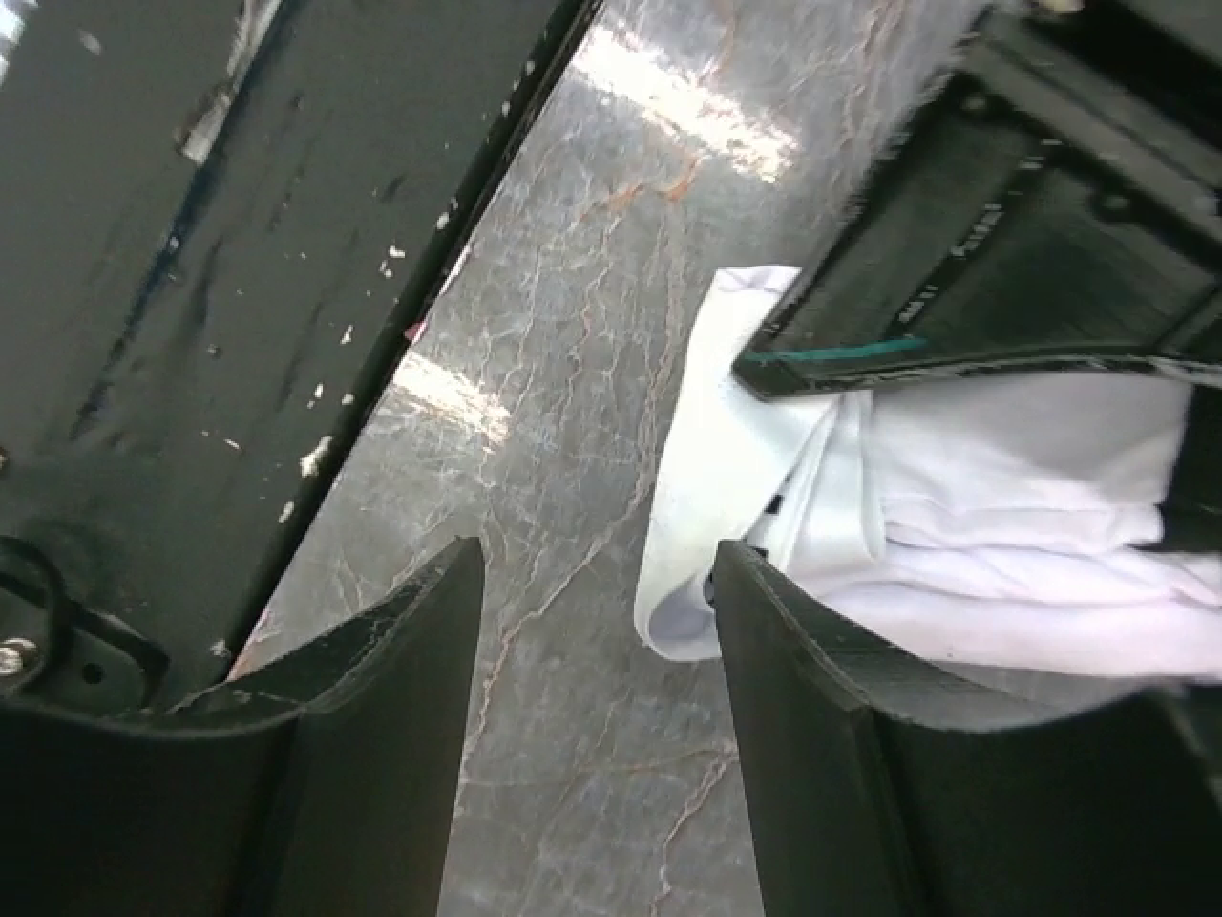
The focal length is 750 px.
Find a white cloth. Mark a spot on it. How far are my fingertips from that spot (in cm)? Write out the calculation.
Where the fingertips would meet: pixel (597, 564), depth ~ 14.9 cm
White cloth: pixel (944, 516), depth ~ 18.3 cm
Forward = object depth - fingertip depth = 18.3 - 14.9 = 3.4 cm
Right of the fingertips ~ 8.5 cm
Down from the fingertips ~ -0.7 cm
Straight-line distance = sqrt(forward**2 + right**2 + down**2) = sqrt(3.4**2 + 8.5**2 + (-0.7)**2) = 9.2 cm
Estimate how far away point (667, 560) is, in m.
0.177
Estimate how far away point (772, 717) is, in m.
0.103
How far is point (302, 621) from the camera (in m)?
0.212
